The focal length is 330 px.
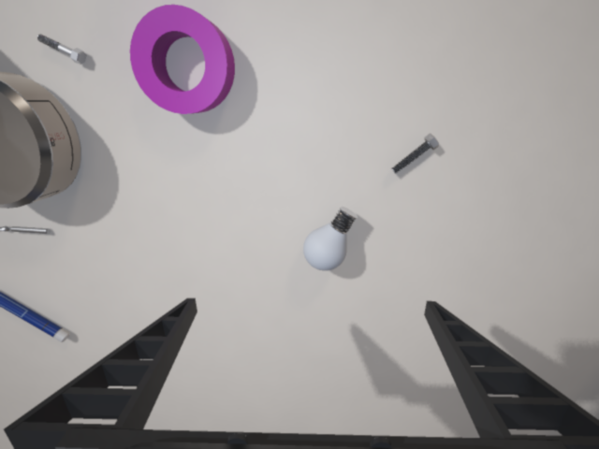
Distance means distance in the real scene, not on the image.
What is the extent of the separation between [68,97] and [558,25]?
0.308 metres

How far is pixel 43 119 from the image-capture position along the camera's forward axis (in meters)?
0.200

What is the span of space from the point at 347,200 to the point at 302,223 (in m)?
0.037

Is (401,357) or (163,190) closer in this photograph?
(163,190)

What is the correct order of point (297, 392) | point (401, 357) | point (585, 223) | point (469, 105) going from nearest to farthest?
1. point (469, 105)
2. point (585, 223)
3. point (401, 357)
4. point (297, 392)

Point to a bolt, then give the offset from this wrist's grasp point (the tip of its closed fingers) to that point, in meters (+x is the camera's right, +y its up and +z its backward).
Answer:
(417, 152), offset (0.072, 0.083, -0.068)

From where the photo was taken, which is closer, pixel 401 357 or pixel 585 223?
pixel 585 223

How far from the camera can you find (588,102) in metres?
0.201

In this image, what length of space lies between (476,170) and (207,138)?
184 mm

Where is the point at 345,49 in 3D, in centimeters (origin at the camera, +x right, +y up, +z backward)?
(2.8, 10.7, -20.0)

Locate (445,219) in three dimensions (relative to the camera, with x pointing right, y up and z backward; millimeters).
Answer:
(104, 4, -233)

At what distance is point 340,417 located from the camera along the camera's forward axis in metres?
0.307

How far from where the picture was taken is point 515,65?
197 mm

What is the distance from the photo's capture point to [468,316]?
26.0 cm

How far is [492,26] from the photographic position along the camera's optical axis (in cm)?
19.1

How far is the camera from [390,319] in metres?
0.265

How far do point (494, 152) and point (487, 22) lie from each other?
3.03 inches

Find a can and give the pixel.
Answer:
[34,143]

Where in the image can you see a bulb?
(329, 241)

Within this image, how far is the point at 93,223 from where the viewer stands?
253mm

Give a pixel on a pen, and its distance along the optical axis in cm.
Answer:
(33,318), 28.0 cm
